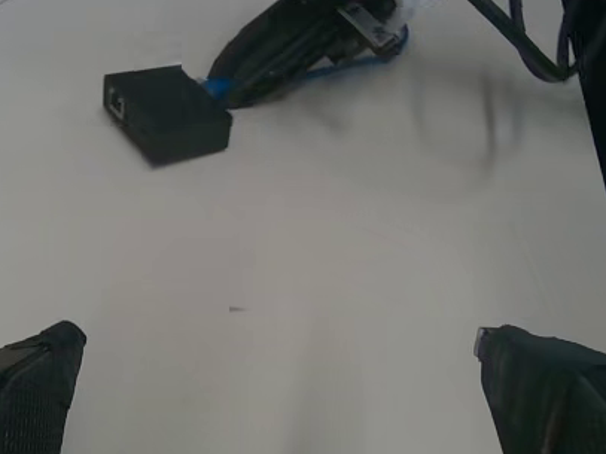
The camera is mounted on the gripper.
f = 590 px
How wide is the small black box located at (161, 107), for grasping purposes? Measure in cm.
Around 5.2 cm

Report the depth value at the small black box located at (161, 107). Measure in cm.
Around 27.6 cm

